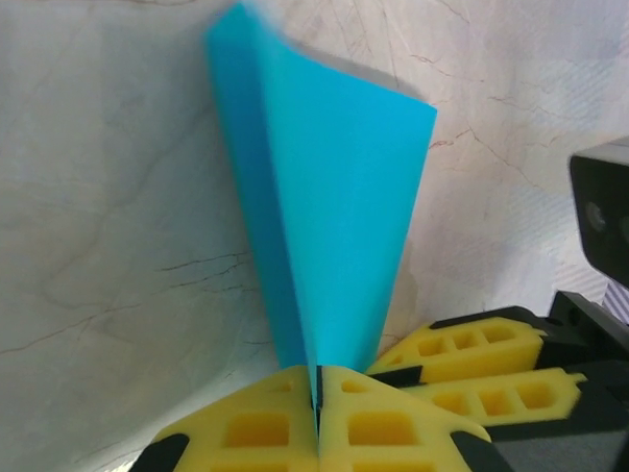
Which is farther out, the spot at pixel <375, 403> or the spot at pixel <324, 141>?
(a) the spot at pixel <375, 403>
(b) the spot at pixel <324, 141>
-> b
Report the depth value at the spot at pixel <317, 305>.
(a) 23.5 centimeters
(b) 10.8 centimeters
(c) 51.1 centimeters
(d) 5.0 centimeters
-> b
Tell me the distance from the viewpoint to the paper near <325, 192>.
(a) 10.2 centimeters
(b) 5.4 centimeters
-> a
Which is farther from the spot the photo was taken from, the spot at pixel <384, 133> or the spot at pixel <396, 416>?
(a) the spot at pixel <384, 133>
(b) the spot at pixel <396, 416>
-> a
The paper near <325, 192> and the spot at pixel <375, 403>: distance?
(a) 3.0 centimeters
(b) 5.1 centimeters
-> b
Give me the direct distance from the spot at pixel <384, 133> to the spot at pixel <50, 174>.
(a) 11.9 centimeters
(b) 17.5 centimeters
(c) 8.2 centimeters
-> c
